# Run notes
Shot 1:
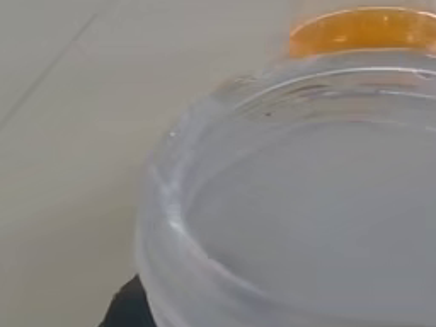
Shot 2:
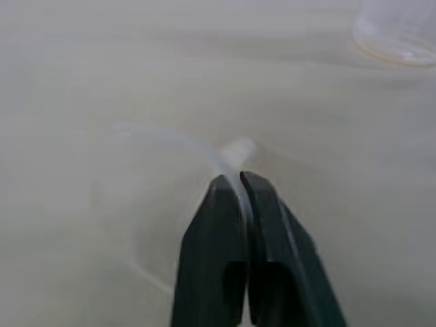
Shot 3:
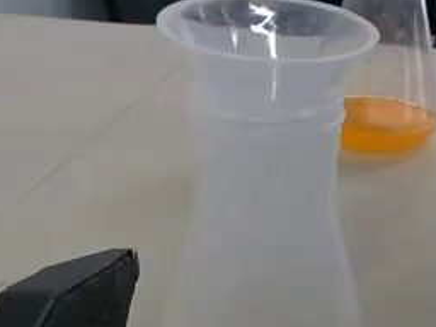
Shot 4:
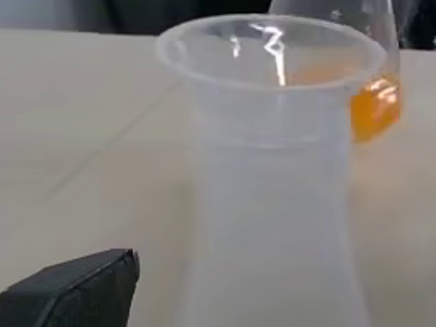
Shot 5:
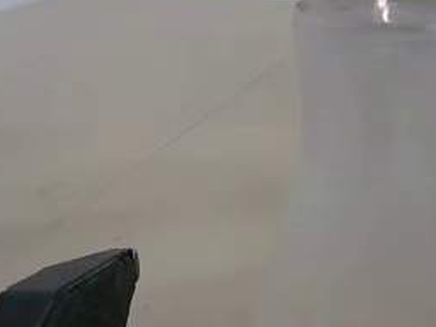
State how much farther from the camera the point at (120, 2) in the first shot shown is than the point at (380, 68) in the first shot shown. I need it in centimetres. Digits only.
45.0

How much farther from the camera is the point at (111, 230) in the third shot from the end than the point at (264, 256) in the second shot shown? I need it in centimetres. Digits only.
30.7

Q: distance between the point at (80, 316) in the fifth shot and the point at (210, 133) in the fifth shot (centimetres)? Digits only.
36.7

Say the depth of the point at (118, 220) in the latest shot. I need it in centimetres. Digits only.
34.7

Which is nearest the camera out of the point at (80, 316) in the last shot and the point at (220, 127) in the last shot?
point at (80, 316) in the last shot

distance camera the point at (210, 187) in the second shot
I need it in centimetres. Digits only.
7.9

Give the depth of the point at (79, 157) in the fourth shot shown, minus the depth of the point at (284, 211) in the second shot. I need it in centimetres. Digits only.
41.4

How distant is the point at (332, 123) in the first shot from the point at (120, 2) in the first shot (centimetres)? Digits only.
47.1

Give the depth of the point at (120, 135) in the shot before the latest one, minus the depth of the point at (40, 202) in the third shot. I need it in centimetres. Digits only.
11.5

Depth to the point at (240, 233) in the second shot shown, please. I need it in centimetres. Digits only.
6.3

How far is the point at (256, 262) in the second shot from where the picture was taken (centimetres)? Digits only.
6.1

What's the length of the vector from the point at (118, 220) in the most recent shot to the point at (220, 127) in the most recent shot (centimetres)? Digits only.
12.9

